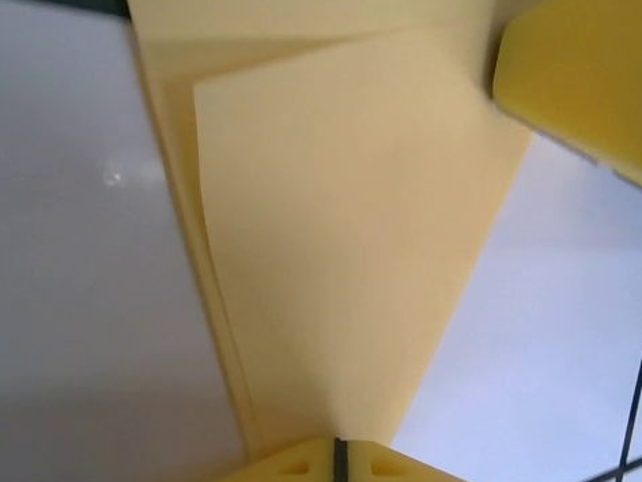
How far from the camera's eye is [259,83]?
7.6cm

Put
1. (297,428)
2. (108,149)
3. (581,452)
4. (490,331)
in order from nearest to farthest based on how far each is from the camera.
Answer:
(108,149) < (297,428) < (490,331) < (581,452)

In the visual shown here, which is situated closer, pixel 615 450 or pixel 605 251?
pixel 605 251

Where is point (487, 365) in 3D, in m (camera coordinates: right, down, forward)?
(0.036, 0.027, 0.113)

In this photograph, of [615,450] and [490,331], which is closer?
[490,331]

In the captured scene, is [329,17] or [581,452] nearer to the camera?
[329,17]

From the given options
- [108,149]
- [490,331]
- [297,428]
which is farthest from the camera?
[490,331]

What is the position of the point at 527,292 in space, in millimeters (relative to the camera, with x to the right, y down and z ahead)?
(45, 11, 115)

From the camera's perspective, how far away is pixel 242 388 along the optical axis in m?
0.084

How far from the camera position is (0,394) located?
0.066 meters

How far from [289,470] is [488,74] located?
7.6 centimetres

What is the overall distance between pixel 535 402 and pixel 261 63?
0.099 meters

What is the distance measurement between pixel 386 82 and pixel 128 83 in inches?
1.57

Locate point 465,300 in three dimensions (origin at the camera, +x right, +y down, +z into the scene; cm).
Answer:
(2.9, 1.2, 10.6)

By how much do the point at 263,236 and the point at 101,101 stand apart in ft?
0.092

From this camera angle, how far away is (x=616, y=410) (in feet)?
0.476

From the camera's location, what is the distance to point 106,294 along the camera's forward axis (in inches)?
2.78

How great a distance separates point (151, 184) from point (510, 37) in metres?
0.065

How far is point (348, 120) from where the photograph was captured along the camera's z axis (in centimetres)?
8.5

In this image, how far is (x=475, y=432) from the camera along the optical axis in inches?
4.53

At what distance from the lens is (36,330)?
2.64 inches

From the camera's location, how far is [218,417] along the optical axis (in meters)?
0.082
